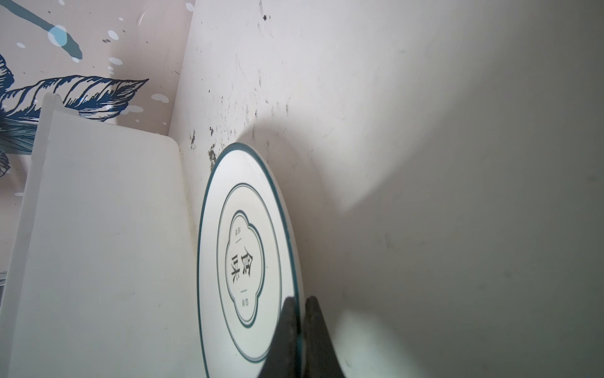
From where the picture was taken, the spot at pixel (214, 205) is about 19 cm away.
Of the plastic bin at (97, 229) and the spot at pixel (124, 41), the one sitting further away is the spot at pixel (124, 41).
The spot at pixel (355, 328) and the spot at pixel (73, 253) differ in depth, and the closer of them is the spot at pixel (355, 328).
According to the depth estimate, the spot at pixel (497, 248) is 6 cm from the camera.
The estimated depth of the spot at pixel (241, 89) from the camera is 19 cm.
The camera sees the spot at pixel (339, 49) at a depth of 10 cm.
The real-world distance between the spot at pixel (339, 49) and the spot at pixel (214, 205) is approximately 15 cm.
